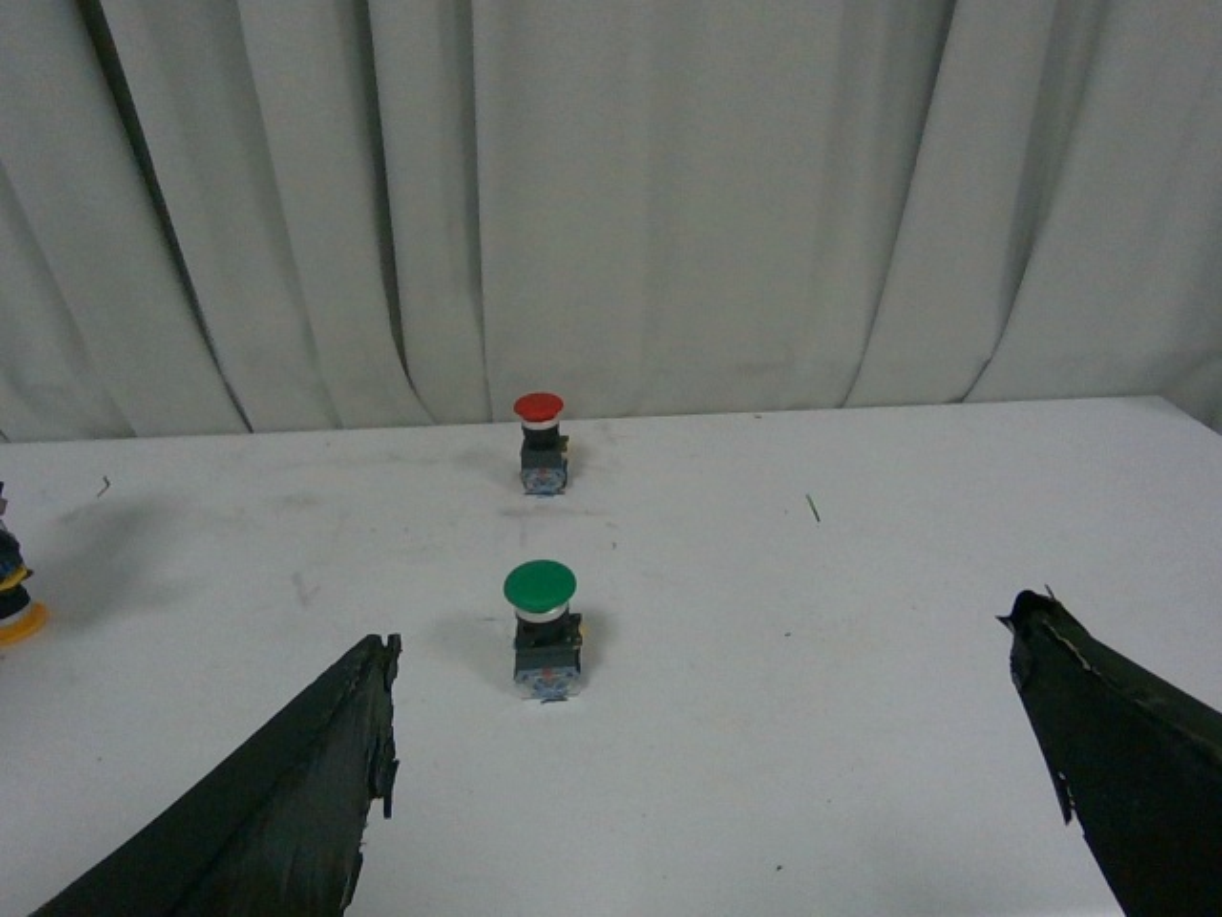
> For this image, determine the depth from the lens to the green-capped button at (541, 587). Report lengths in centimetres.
40.6 centimetres
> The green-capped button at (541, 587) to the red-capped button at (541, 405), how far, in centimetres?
20.9 centimetres
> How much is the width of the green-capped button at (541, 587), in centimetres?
3.8 centimetres
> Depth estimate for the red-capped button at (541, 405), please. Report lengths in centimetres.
58.2 centimetres
